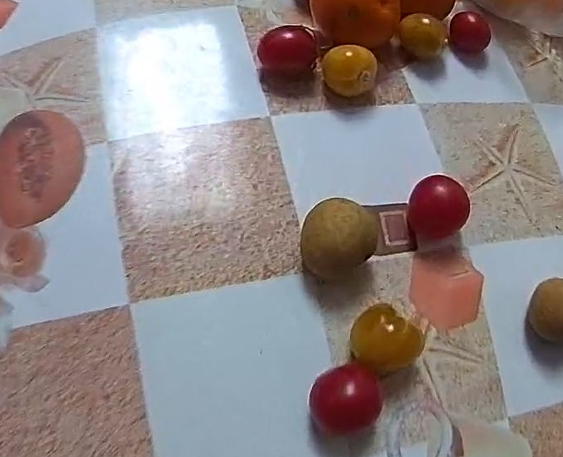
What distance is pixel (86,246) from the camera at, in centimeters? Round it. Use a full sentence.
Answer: Measured from the camera, pixel (86,246) is 18 centimeters away.
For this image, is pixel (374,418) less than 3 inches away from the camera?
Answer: No
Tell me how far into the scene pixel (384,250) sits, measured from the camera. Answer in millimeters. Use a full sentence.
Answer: The depth of pixel (384,250) is 187 millimeters.
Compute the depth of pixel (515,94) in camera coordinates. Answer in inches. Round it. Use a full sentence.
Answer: From the lens, pixel (515,94) is about 9 inches away.
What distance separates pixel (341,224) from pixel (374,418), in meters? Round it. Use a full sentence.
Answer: The Euclidean distance from pixel (341,224) to pixel (374,418) measures 0.06 meters.
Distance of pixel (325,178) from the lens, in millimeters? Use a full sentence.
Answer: Pixel (325,178) is at a depth of 196 millimeters.
